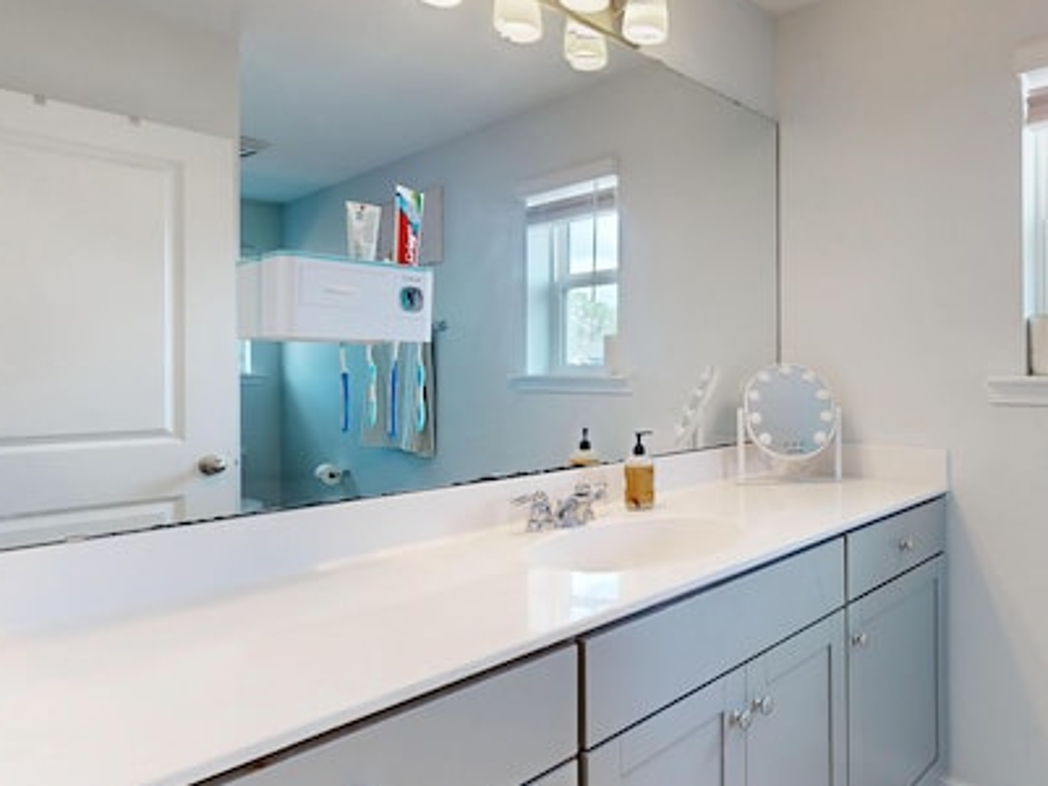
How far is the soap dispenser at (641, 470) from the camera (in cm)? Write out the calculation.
Edges: (639, 430), (639, 510)
Real size ≈ 18.5 cm
Size in the image = 510 - 430 = 80 px
Focal length ≈ 720 px
Distance from the camera = focal length * real size / size in the image = 720 * 18.5 / 80 = 166.5 cm
